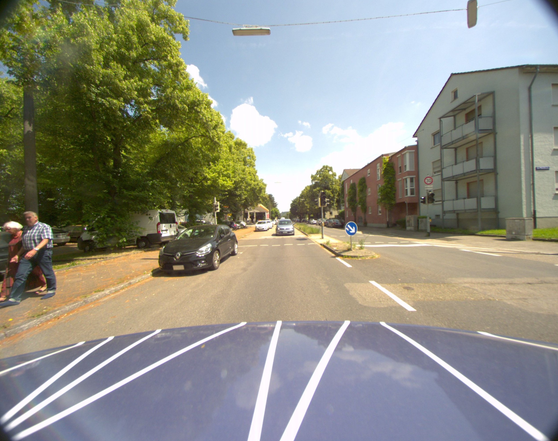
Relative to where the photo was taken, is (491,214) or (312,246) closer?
(312,246)

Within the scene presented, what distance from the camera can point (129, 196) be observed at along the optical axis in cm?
894

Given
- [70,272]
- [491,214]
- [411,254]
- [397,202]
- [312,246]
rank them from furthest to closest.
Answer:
[397,202] > [491,214] > [312,246] > [411,254] > [70,272]

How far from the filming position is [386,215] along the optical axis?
2495 cm

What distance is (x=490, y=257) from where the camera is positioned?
7.99 meters

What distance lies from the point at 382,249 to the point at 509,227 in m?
7.15

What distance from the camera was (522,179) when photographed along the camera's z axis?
12.5 meters

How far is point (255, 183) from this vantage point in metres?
32.3

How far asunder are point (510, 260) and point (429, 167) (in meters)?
16.1

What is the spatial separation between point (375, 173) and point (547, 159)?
1559 cm

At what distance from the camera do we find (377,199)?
2710cm

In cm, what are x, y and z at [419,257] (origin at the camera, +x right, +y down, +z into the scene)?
(575, 150, 819)

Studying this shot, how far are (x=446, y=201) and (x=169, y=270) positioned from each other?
22403mm

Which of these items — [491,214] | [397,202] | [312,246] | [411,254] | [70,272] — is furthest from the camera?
[397,202]

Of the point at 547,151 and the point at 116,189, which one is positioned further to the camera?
the point at 547,151

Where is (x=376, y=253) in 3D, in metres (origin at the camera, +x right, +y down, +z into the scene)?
(4.38, 1.51, 9.03)

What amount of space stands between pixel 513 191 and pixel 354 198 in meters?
22.2

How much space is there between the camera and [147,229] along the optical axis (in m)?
10.9

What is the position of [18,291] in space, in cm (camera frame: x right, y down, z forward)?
(-495, 135, 385)

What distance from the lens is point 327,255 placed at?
9.00 m

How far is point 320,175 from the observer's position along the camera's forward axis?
57.8 m

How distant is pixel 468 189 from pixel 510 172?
120 inches

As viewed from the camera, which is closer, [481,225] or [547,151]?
[547,151]
